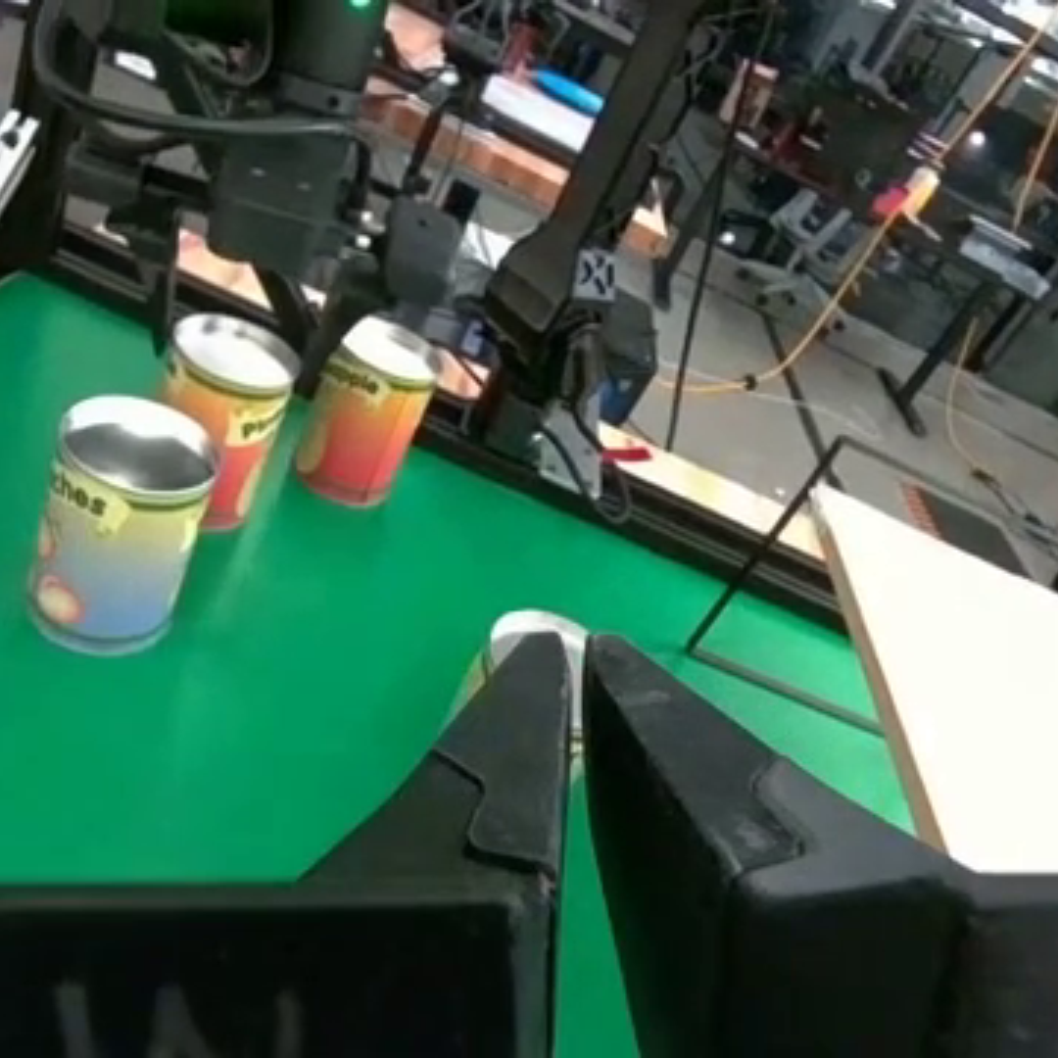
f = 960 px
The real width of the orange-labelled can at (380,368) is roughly 64 millimetres.
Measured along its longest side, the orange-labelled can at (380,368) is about 117 millimetres.
